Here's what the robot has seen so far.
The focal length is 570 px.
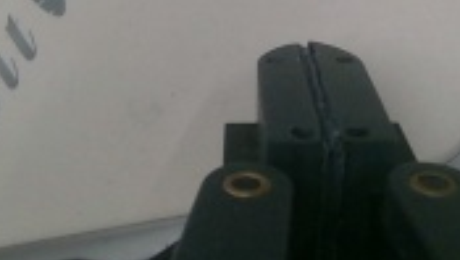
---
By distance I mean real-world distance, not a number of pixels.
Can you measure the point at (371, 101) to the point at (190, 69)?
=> Approx. 5.0 cm.
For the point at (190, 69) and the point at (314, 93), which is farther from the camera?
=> The point at (190, 69).
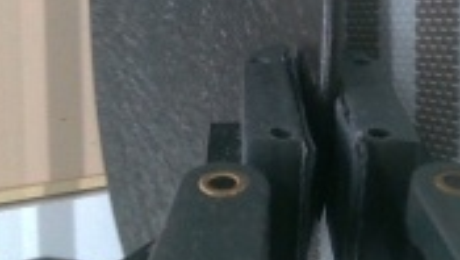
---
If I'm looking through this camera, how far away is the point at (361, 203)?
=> Approx. 7.8 cm.
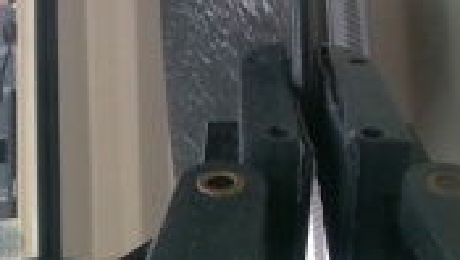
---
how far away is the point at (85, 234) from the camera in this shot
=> Approx. 141.2 cm.
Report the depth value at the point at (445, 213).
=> Approx. 6.6 cm.
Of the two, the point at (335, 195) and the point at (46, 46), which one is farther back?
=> The point at (46, 46).
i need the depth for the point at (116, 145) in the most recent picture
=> Approx. 144.5 cm.
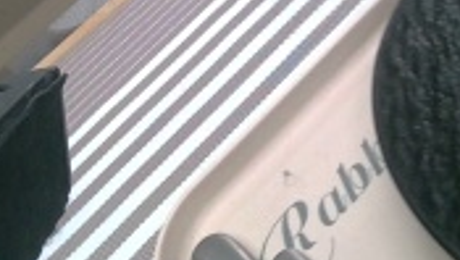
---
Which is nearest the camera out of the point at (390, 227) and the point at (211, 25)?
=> The point at (390, 227).
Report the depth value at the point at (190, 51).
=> Approx. 33.9 cm.
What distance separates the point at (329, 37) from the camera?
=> Approx. 27.2 cm.
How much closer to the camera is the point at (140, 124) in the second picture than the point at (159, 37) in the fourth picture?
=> 14.7 cm.
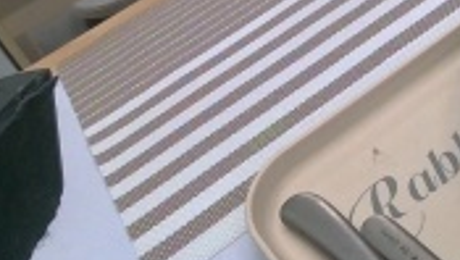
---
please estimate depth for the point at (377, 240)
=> Approx. 21.1 cm.
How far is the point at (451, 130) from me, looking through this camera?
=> Approx. 23.7 cm.
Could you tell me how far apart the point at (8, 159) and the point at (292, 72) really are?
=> Approx. 24.7 cm.
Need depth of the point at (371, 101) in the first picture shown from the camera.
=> Approx. 8.4 cm.
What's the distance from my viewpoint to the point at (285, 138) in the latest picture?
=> Approx. 27.8 cm.
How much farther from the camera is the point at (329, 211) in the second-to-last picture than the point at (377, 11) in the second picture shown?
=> 7.7 cm.
